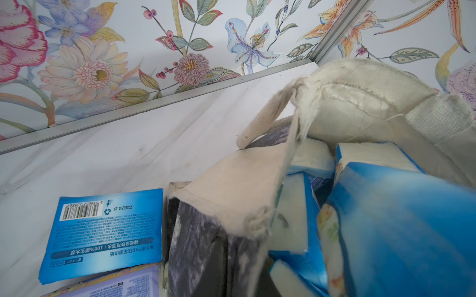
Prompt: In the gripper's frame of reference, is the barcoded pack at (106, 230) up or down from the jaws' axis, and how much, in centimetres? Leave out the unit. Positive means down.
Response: 10.7

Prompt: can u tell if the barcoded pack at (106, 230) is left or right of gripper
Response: left

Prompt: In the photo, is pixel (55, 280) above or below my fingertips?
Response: below

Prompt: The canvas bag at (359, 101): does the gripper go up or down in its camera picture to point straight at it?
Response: up

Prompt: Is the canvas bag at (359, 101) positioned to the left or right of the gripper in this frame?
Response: right

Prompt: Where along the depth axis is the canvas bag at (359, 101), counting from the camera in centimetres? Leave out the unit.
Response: 17.1

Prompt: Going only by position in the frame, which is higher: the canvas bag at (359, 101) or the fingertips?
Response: the canvas bag at (359, 101)

